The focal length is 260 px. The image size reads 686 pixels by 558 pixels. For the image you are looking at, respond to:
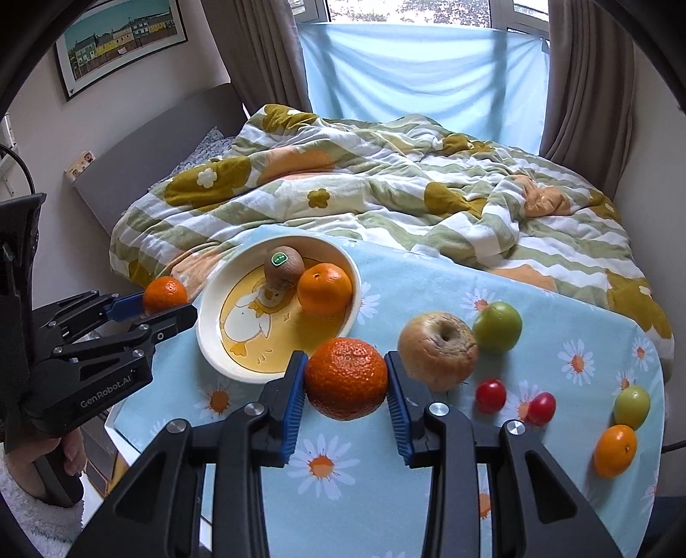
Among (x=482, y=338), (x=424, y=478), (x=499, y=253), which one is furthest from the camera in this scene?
(x=499, y=253)

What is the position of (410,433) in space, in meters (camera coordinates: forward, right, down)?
(0.068, 0.020, 0.041)

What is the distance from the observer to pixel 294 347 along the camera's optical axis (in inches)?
10.82

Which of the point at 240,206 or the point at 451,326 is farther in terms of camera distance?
the point at 240,206

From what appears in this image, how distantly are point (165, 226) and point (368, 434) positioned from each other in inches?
35.11

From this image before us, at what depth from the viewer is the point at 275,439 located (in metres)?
0.066

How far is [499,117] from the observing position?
95.3 centimetres

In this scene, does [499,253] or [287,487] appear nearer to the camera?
[287,487]

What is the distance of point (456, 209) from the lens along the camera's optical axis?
614mm

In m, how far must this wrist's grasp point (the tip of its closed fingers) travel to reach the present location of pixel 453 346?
0.109

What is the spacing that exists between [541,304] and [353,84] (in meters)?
1.477

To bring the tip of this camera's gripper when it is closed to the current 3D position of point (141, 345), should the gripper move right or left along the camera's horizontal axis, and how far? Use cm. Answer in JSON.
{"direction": "left", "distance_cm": 11.5}

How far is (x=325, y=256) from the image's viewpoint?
1.071 feet

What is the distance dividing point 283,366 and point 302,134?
2.823ft

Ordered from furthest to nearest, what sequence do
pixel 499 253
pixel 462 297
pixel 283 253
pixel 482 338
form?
1. pixel 499 253
2. pixel 283 253
3. pixel 462 297
4. pixel 482 338

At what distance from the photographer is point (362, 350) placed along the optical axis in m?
0.106

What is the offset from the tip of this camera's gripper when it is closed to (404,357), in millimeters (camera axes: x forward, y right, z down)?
(80, 50, 16)

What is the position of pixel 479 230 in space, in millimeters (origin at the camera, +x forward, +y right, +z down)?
(494, 287, -134)

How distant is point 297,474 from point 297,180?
766mm

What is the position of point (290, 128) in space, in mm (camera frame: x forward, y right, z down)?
(857, -204, -632)

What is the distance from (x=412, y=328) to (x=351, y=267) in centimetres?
10.8

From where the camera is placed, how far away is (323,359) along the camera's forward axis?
0.102 meters

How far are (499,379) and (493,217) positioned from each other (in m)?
0.443

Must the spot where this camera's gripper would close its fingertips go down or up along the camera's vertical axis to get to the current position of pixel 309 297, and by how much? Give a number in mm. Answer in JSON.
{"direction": "up", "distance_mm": 33}

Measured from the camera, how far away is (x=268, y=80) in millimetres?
1033

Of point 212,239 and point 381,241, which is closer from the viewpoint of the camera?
point 381,241

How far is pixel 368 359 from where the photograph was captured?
10.3 cm
